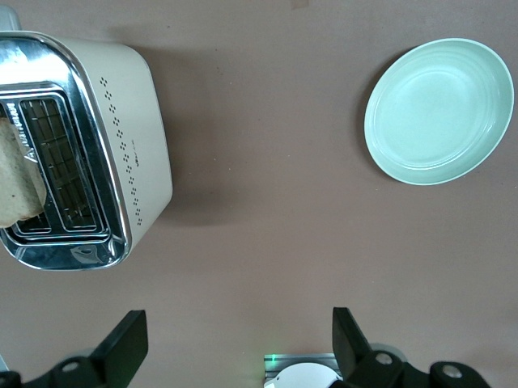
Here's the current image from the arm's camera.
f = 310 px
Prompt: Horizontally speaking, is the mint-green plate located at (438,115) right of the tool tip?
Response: Yes

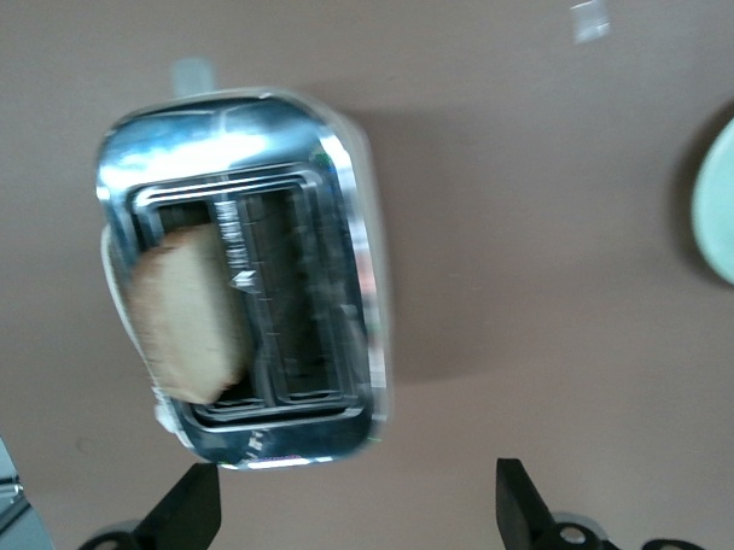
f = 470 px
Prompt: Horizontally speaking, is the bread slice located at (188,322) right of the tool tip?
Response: No

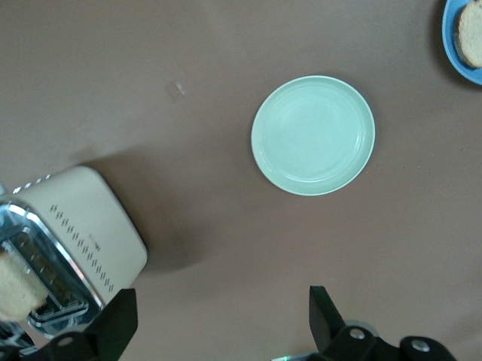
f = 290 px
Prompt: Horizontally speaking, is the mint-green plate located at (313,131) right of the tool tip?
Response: Yes

